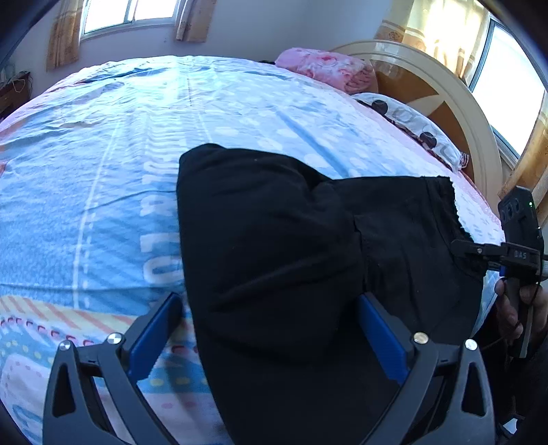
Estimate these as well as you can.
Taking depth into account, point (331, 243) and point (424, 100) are 137.9 cm apart.
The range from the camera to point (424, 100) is 77.7 cm.
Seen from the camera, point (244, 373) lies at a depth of 7.8 cm.
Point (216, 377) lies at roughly 7.6 cm from the camera.
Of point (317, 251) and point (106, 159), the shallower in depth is point (317, 251).
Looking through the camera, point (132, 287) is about 9.9 cm away.
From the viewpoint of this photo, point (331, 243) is 9.7 cm away.
